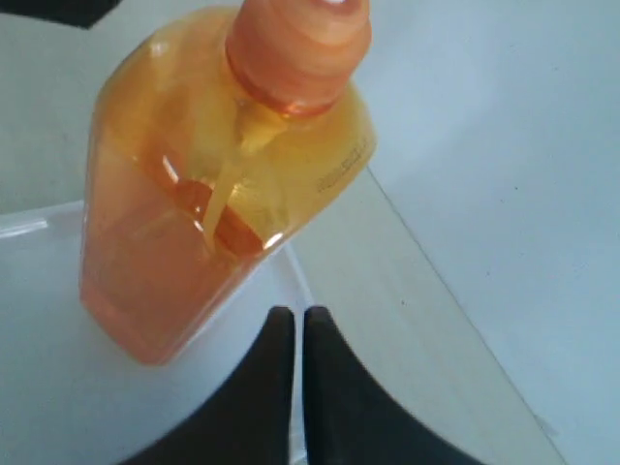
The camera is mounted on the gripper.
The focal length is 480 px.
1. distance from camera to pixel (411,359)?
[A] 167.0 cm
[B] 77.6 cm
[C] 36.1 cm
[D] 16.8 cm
[C] 36.1 cm
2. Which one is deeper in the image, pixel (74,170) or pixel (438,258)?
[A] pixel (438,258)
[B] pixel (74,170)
[A] pixel (438,258)
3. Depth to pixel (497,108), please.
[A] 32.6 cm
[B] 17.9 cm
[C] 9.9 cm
[A] 32.6 cm
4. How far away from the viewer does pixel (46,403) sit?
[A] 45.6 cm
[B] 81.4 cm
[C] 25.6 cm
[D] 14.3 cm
[C] 25.6 cm
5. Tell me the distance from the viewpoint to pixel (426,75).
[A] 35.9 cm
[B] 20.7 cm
[A] 35.9 cm
